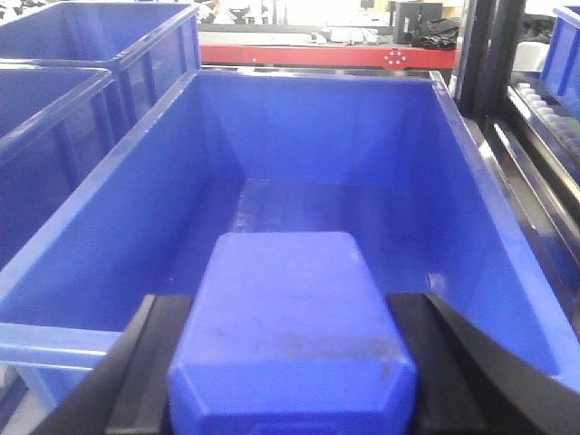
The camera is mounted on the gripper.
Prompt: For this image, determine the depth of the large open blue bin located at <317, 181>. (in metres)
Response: 0.713 metres.

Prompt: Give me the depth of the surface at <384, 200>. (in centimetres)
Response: 67.0 centimetres.

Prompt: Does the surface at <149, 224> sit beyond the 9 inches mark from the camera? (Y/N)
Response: Y.

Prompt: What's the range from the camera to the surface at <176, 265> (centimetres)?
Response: 54.7 centimetres.

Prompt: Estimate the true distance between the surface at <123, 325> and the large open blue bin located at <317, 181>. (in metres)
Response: 0.378 metres.

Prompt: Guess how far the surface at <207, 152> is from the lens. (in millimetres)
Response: 682 millimetres.

